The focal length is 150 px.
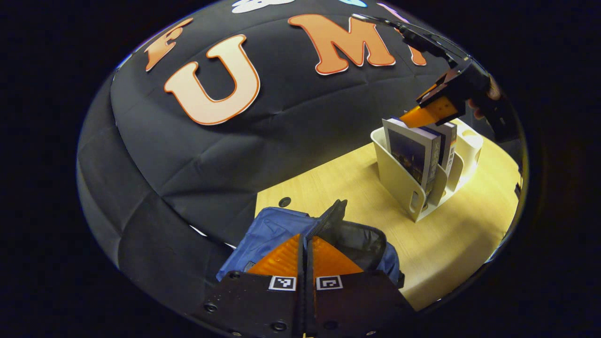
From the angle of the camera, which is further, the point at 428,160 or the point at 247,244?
the point at 247,244

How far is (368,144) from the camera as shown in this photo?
2.054 ft

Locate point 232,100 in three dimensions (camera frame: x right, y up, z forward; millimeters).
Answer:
(-212, 258, 390)

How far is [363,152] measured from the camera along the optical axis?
0.608 m

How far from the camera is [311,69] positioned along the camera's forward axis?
1.178ft

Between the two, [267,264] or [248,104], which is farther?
[248,104]

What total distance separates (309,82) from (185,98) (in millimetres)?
421

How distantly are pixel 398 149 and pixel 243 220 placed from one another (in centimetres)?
73.9

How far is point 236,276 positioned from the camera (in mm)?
62

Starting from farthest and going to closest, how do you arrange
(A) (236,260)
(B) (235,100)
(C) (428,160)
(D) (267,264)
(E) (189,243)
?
1. (E) (189,243)
2. (B) (235,100)
3. (A) (236,260)
4. (C) (428,160)
5. (D) (267,264)

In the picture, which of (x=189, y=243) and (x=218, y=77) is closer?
(x=218, y=77)

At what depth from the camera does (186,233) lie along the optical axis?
505mm

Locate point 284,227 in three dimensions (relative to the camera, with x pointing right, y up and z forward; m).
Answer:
(-0.038, -0.153, 0.346)

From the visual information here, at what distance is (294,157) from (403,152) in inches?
16.25

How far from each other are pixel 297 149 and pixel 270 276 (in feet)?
1.785

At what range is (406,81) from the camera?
0.409 meters

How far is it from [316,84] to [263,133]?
0.265 metres

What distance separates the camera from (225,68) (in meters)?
0.304

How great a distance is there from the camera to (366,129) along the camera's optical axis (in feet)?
1.872

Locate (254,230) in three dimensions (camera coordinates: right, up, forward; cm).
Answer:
(-12.3, -17.9, 37.0)

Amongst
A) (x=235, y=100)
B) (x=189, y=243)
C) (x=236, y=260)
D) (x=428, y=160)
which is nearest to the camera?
(x=428, y=160)

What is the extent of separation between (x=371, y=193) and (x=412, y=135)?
0.272 metres

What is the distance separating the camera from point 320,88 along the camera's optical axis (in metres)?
0.415
